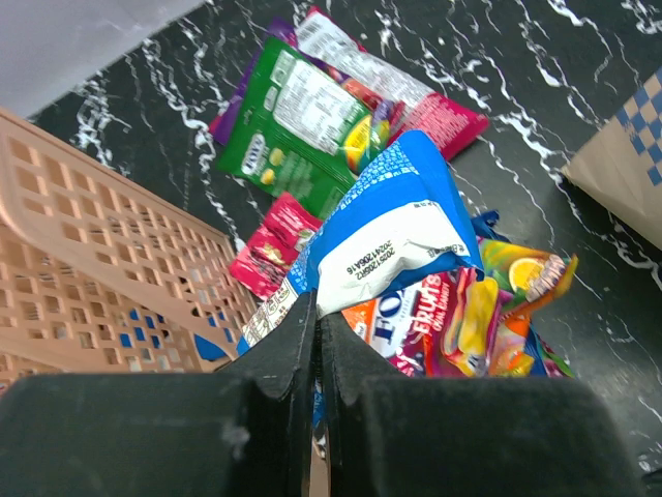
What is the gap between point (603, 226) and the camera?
363 mm

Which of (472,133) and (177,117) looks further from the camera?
(177,117)

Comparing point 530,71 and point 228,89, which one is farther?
point 228,89

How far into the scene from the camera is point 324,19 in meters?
0.45

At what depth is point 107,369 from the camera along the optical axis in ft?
0.98

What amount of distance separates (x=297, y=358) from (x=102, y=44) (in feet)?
2.13

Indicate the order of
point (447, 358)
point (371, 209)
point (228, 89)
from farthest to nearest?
point (228, 89) → point (447, 358) → point (371, 209)

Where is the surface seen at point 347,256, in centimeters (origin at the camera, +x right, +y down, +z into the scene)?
(0.7, 0.2, 12.4)

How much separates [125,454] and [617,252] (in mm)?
426

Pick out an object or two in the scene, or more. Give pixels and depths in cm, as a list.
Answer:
- orange fruit packet (465, 311): 26.6 cm
- green packet (290, 124): 37.4 cm
- blue-and-white packet (398, 233): 11.8 cm
- magenta packet (414, 98): 39.0 cm

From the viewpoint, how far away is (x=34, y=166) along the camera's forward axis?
218 mm

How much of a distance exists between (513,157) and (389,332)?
229mm

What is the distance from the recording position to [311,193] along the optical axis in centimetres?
39.7

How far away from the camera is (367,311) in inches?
12.30

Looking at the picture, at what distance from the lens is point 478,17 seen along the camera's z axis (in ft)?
1.45

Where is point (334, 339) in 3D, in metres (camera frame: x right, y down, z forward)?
(0.003, 0.021, 0.098)

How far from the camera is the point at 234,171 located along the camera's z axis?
419mm

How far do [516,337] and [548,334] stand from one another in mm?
105
